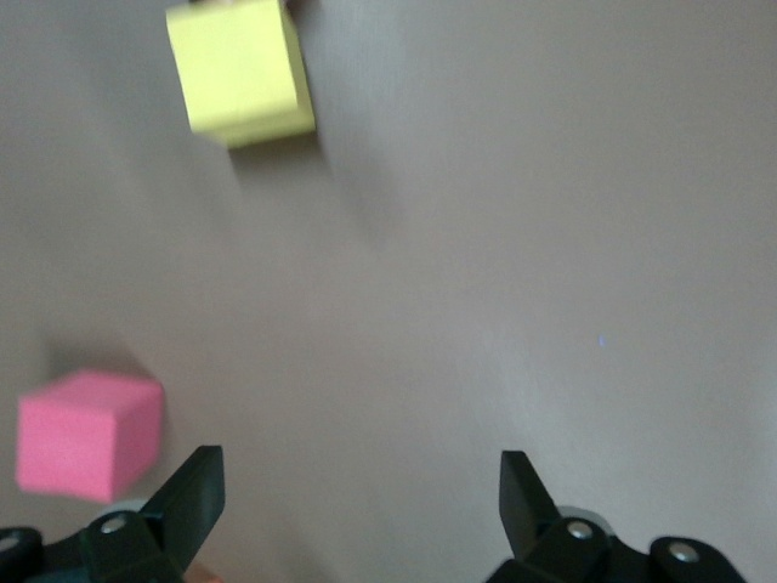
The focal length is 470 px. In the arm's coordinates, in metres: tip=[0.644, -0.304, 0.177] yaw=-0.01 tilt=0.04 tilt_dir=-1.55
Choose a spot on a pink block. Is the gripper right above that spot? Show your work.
Pink block: pixel (90, 428)
Going straight down, the gripper lands at: (378, 349)
Gap right in the image ≈ -0.182 m
Gap up in the image ≈ -0.036 m
Image right, in the arm's axes = (cos(yaw), sin(yaw)) = (cos(-0.01), sin(-0.01)) = (1.000, -0.010)
Image up, in the arm's axes = (-sin(yaw), cos(yaw)) = (0.010, 1.000)
Move = gap right × image right + gap up × image up = -0.182 × (1.000, -0.010) + (-0.036) × (0.010, 1.000) = (-0.182, -0.034) m
Target = tip + move = (0.644, -0.304) + (-0.182, -0.034) = (0.462, -0.338) m
Length of the move = √((-0.182)² + (-0.034)²) = 0.185 m
Lined up (within 0.02 m)? 0.185 ≥ 0.02, so no
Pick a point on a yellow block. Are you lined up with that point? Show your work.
Yellow block: pixel (238, 55)
Going straight down, the gripper lands at: (378, 349)
Gap right in the image ≈ -0.073 m
Gap up in the image ≈ 0.183 m
Image right, in the arm's axes = (cos(yaw), sin(yaw)) = (cos(-0.01), sin(-0.01)) = (1.000, -0.010)
Image up, in the arm's axes = (-sin(yaw), cos(yaw)) = (0.010, 1.000)
Move = gap right × image right + gap up × image up = -0.073 × (1.000, -0.010) + 0.183 × (0.010, 1.000) = (-0.071, 0.184) m
Target = tip + move = (0.644, -0.304) + (-0.071, 0.184) = (0.573, -0.120) m
Length of the move = √((-0.071)² + 0.184²) = 0.197 m
Lined up (within 0.02 m)? 0.197 ≥ 0.02, so no
